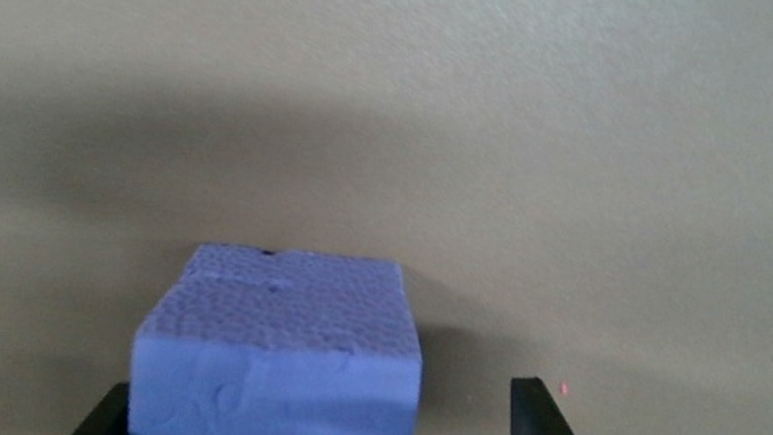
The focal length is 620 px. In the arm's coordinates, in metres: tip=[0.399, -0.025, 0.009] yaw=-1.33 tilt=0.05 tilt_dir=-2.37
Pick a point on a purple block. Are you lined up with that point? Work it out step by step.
Purple block: pixel (278, 361)
Spot straight below the gripper: (331, 388)
Gap right in the image: about -0.009 m
Gap up in the image: about 0.026 m
Image right, in the arm's axes = (cos(yaw), sin(yaw)) = (cos(-1.33), sin(-1.33)) = (0.238, -0.971)
Image up, in the arm's axes = (-sin(yaw), cos(yaw)) = (0.971, 0.238)
Move = gap right * image right + gap up * image up = -0.009 * (0.238, -0.971) + 0.026 * (0.971, 0.238) = (0.023, 0.015) m
Goal = tip + move = (0.399, -0.025) + (0.023, 0.015) = (0.422, -0.010) m
Distance to move = sqrt(0.023^2 + 0.015^2) = 0.027 m
Lined up (within 0.02 m)? 0.027 >= 0.02, so no
